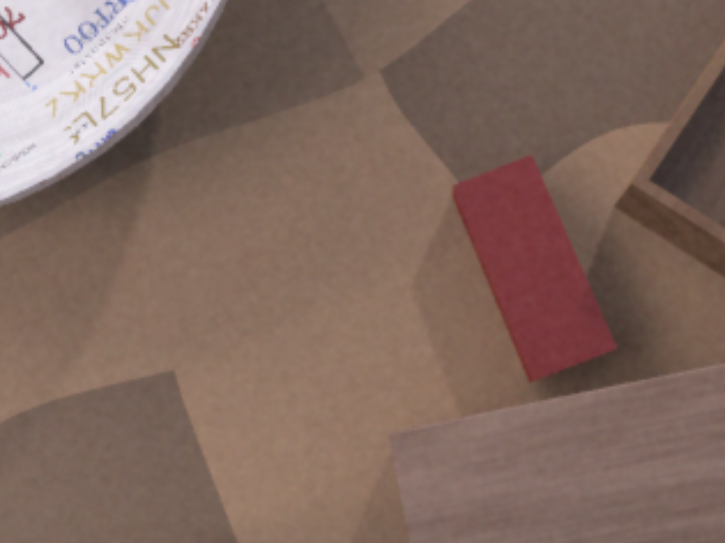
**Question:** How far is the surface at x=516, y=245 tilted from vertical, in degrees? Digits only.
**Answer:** 90

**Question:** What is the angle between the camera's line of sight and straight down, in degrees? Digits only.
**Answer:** 9

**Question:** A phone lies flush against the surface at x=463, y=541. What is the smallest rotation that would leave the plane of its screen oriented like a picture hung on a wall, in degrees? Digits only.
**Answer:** 90

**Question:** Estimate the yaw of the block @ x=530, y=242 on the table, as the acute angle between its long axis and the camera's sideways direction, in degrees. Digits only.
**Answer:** 69

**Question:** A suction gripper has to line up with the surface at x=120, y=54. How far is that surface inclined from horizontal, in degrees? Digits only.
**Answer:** 28

